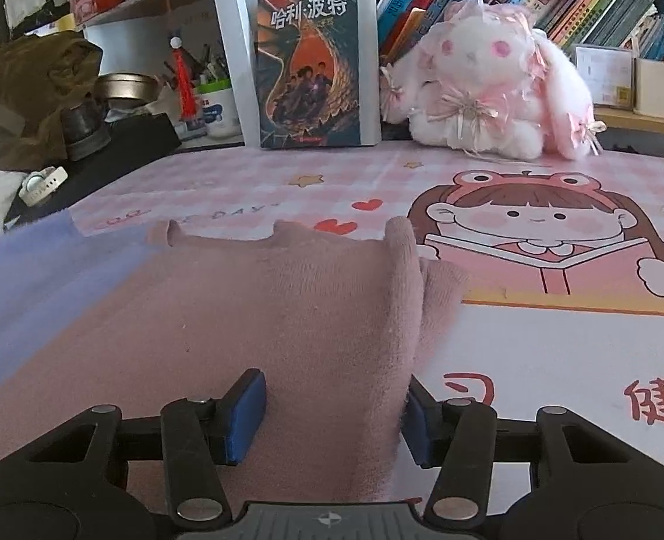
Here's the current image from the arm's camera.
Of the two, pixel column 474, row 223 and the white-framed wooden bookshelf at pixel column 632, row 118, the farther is the white-framed wooden bookshelf at pixel column 632, row 118.
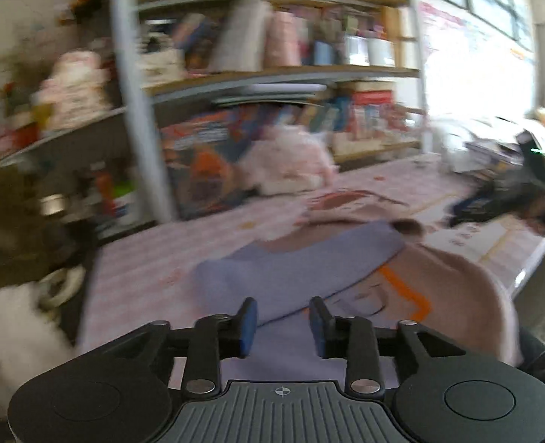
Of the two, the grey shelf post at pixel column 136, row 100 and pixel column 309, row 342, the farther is the grey shelf post at pixel column 136, row 100.
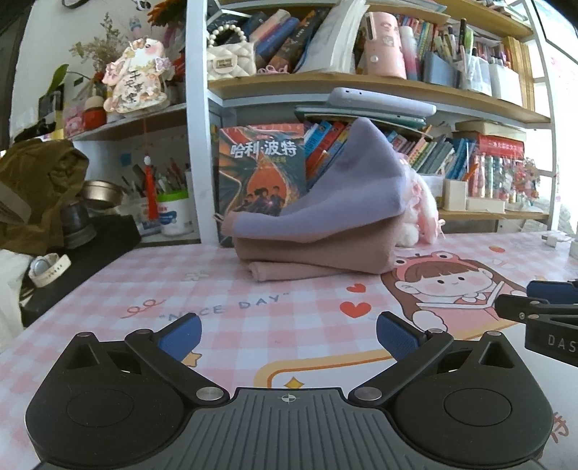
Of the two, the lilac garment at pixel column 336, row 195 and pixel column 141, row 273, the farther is pixel column 141, row 273.
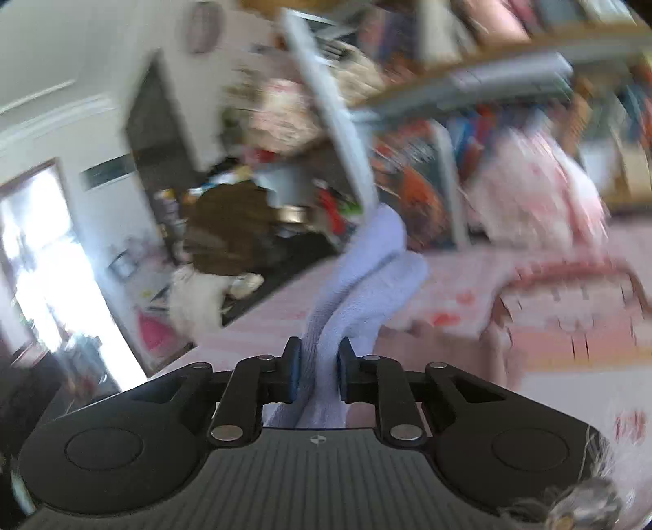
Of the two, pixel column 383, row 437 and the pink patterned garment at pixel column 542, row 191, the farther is the pink patterned garment at pixel column 542, row 191.
